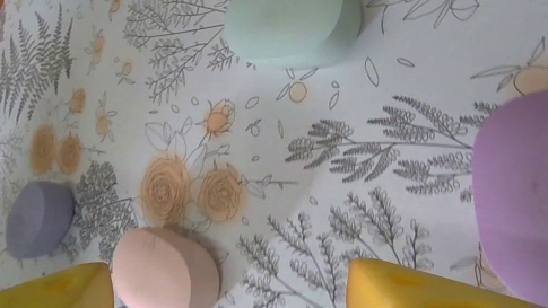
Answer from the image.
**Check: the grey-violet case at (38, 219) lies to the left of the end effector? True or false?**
true

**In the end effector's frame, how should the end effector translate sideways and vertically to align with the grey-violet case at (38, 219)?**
left by 0.121 meters, down by 0.111 meters

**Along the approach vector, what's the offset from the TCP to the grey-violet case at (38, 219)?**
~0.161 meters

